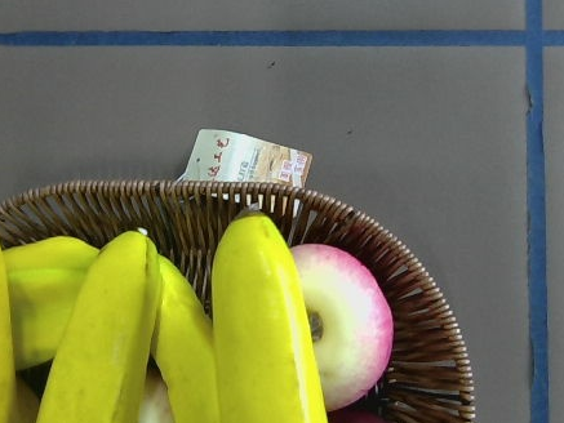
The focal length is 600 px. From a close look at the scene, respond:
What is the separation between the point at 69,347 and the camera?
26.8 cm

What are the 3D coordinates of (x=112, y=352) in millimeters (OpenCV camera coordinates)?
(-74, 62, 267)

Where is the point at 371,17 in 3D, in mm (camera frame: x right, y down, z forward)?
(56, -122, 369)

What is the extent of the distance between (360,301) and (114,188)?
148 mm

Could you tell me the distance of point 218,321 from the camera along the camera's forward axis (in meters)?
0.246

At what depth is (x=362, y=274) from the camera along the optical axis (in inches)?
11.50

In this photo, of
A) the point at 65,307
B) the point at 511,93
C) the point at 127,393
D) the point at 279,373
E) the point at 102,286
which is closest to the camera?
the point at 279,373

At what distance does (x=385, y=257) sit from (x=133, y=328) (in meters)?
0.131

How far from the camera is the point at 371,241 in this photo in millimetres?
316

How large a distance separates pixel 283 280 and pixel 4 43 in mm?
272

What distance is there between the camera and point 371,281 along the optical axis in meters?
0.291

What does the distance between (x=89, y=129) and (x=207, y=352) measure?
0.568ft

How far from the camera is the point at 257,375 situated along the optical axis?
0.234 m

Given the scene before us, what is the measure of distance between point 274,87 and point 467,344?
0.194 metres

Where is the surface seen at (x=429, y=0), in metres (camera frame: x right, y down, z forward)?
(0.092, -0.131, 0.366)

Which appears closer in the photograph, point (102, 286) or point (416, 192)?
point (102, 286)

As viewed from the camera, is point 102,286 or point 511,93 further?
point 511,93

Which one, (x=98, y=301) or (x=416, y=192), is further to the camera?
(x=416, y=192)

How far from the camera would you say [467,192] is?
351 millimetres

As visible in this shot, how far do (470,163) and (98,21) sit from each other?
25.3cm

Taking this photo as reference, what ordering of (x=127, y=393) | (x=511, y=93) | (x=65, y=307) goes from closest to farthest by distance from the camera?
1. (x=127, y=393)
2. (x=65, y=307)
3. (x=511, y=93)

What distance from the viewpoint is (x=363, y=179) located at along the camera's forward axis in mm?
359

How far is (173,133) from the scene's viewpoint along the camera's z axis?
376 mm
